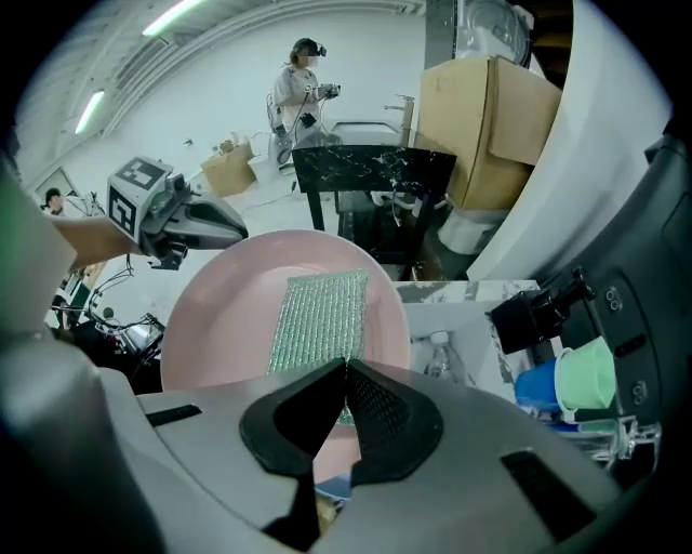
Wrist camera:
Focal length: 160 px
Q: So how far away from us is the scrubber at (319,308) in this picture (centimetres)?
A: Roughly 14 centimetres.
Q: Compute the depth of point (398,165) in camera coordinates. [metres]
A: 0.43 metres or so.
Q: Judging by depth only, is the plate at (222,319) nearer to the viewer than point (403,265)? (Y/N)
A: Y
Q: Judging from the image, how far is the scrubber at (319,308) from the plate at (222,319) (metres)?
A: My estimate is 0.13 metres.
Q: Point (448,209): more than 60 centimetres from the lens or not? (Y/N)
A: Y
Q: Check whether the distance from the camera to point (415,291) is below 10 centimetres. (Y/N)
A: N
